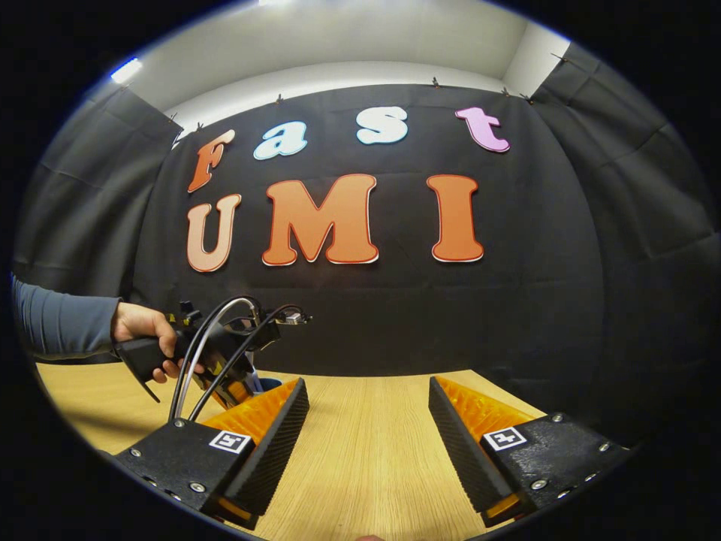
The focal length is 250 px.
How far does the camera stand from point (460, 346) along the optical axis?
1.996ft

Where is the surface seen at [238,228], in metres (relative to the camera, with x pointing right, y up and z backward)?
(-0.434, 0.171, -0.765)

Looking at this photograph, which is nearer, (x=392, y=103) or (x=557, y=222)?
(x=557, y=222)

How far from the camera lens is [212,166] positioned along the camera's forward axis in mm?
836

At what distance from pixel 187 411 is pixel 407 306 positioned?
664 mm

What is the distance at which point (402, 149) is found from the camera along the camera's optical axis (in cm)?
68.7

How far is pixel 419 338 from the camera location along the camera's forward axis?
2.067 ft

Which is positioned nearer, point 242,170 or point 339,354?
point 339,354

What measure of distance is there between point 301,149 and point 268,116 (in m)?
0.373

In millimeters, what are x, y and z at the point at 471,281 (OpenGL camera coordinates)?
(307, -32, -615)

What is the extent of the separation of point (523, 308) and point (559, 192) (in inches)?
18.93

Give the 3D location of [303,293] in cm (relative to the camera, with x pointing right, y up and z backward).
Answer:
(-17.2, -7.7, -70.0)

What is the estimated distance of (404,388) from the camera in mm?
515

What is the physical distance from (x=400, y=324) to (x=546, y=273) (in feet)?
1.593

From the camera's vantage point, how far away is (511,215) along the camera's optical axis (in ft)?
1.981

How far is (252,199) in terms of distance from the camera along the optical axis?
0.764m

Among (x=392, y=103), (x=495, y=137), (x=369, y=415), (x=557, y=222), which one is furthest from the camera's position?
(x=392, y=103)

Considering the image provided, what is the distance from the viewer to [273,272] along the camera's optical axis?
72.6 centimetres

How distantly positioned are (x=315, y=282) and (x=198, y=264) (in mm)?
516

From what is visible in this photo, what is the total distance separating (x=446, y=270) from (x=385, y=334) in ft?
0.868

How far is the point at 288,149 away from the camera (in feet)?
2.516

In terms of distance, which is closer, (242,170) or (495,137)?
(495,137)

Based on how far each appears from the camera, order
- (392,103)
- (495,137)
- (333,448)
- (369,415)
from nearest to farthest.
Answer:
(333,448)
(369,415)
(495,137)
(392,103)
